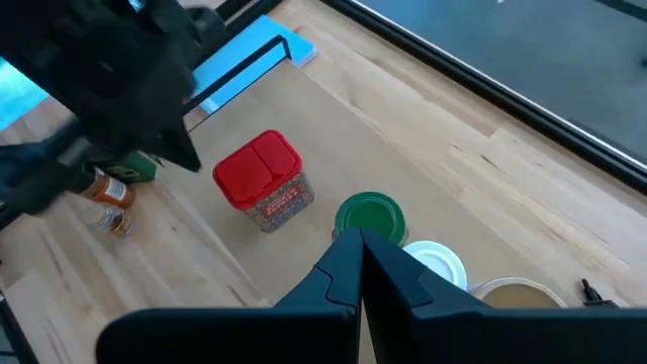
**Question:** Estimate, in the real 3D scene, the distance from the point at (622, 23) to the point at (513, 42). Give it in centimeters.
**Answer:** 48.3 cm

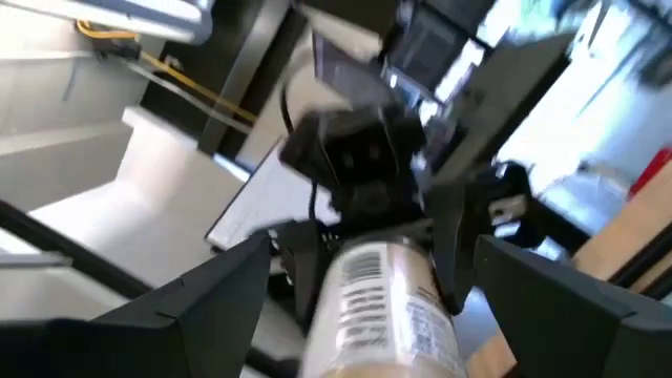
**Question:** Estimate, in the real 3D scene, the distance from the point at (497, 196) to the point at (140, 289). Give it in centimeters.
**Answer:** 58.4 cm

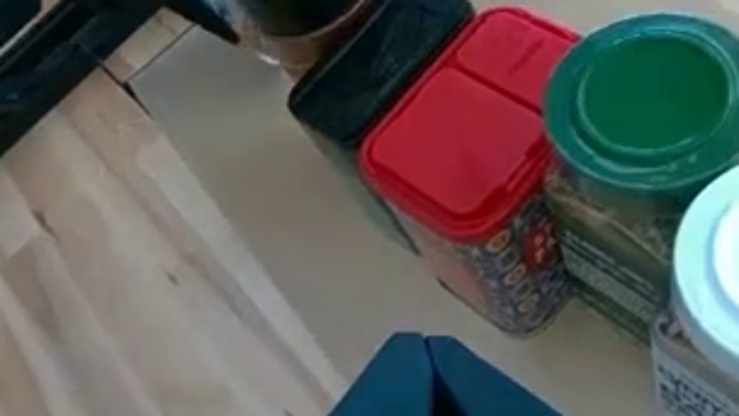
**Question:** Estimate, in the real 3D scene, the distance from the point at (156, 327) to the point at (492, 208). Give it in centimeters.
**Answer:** 35.0 cm

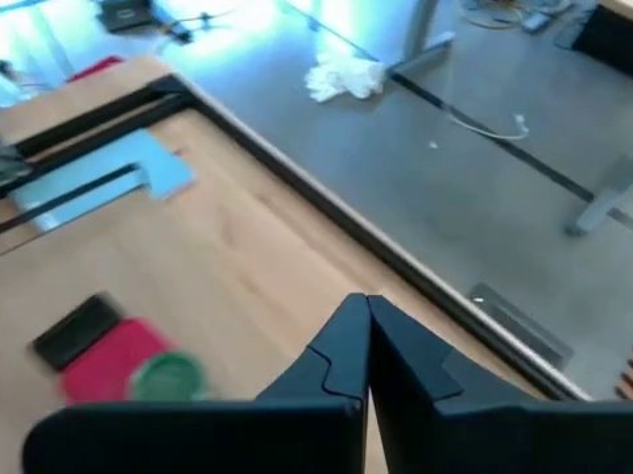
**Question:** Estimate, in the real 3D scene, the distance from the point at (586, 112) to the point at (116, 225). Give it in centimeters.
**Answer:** 248.6 cm

